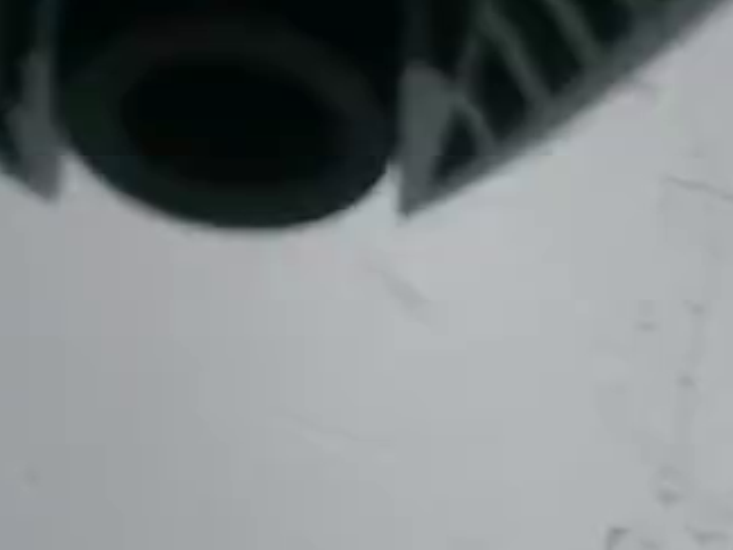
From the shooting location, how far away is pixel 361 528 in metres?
0.226

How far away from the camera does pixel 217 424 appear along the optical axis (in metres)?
0.236

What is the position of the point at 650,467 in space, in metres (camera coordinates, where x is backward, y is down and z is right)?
(-0.207, 0.040, 0.060)

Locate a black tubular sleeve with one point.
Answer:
[228,127]

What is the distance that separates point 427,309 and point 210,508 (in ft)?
0.227

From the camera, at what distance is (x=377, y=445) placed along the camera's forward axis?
22.5cm

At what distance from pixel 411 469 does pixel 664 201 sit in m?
0.080

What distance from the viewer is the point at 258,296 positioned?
23.3cm

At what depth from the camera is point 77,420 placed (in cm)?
24.5

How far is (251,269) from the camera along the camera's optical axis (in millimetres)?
234

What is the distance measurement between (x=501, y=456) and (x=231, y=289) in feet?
0.235

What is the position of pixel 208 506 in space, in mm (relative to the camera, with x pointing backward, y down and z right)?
(-237, 53, -36)

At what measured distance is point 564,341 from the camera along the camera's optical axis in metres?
0.212

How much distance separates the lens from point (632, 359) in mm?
208

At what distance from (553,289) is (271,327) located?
64 millimetres
